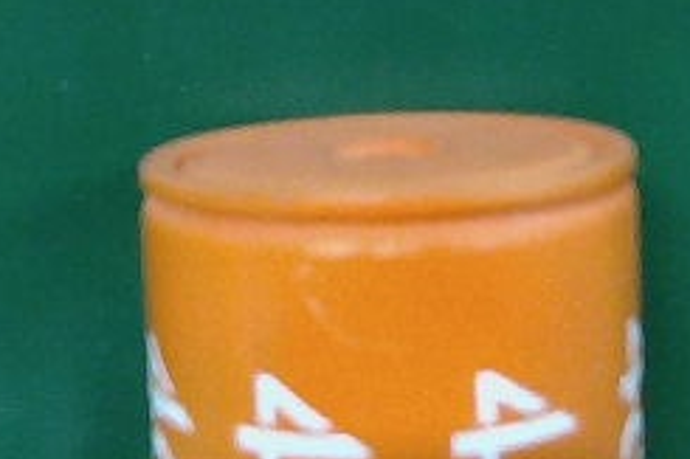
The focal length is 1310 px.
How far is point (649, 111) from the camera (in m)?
0.140
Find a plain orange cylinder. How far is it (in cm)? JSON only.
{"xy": [395, 330], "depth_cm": 11.3}
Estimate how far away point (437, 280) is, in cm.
11.3
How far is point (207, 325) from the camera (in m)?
0.117
